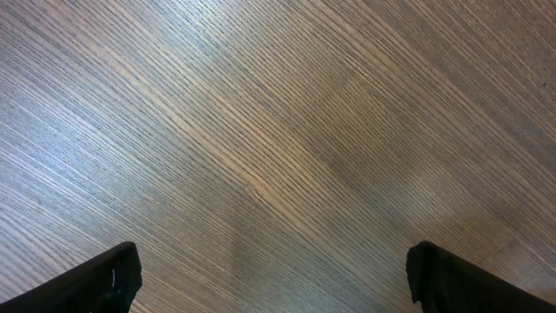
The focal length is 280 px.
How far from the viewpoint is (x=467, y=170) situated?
18.4cm

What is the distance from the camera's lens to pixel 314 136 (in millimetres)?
178

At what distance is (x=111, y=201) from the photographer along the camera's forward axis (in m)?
0.188

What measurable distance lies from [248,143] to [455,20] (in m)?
0.142

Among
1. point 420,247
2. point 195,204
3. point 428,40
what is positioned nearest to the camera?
point 420,247

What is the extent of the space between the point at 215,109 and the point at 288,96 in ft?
0.151

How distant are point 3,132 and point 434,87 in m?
0.269

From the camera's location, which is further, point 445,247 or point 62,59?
point 445,247

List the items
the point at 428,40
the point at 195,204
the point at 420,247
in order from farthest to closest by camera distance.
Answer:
1. the point at 195,204
2. the point at 428,40
3. the point at 420,247

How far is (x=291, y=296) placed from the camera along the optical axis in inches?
8.14

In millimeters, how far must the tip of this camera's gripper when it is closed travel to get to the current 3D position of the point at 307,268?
117

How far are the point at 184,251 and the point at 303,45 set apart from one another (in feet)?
0.517

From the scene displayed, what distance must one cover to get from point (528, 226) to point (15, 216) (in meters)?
0.353

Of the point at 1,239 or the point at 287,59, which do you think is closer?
the point at 287,59

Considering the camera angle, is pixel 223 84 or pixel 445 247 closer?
pixel 223 84

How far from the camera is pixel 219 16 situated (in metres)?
0.161

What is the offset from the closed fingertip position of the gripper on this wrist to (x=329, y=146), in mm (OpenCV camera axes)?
(33, -40, 84)

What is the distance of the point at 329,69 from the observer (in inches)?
6.62

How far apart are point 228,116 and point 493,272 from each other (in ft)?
0.717

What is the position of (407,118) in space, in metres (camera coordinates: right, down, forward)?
(0.079, -0.024, 0.175)

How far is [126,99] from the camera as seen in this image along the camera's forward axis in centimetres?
17.1

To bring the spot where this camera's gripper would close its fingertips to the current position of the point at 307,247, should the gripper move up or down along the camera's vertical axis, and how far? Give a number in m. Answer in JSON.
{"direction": "down", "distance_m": 0.029}

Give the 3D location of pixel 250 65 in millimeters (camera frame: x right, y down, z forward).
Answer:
(-17, -54, 167)

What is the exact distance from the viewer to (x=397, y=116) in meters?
0.175

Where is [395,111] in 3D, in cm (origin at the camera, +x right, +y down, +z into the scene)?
(7.2, -2.8, 17.4)

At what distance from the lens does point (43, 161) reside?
180mm

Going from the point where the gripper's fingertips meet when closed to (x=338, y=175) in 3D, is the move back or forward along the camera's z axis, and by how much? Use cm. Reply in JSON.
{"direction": "forward", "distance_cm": 8.9}
